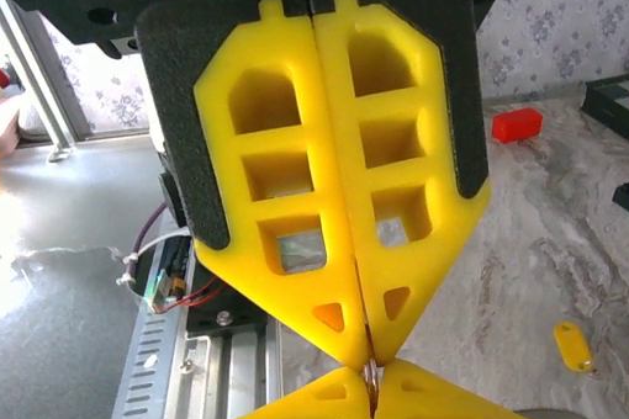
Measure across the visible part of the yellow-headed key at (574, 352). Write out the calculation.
Actual size ≈ 4.5 cm
Edges: (563, 322), (583, 373)
Apparent size = √((583 − 563)² + (373 − 322)²) = 55 px
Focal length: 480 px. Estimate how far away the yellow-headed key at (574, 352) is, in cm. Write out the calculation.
Distance from the camera = focal length × actual size ÷ apparent size = 480 × 4.5 ÷ 55 = 39.3 cm
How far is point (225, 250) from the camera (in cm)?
7.7
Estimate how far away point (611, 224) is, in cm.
51.4
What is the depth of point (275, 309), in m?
0.08
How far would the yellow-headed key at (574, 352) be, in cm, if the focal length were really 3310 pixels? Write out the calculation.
Distance from the camera = focal length × actual size ÷ apparent size = 3310 × 4.5 ÷ 55 = 270.8 cm
